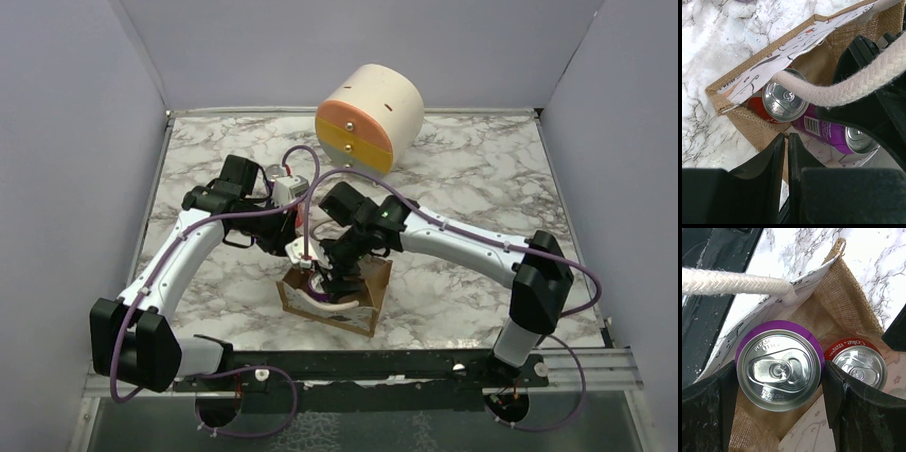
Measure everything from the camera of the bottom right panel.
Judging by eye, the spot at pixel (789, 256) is 26.8 centimeters from the camera.
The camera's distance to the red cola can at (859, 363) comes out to 16.3 centimeters.
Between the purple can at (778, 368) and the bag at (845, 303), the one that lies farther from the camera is the bag.
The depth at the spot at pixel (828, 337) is 27.4 centimeters.
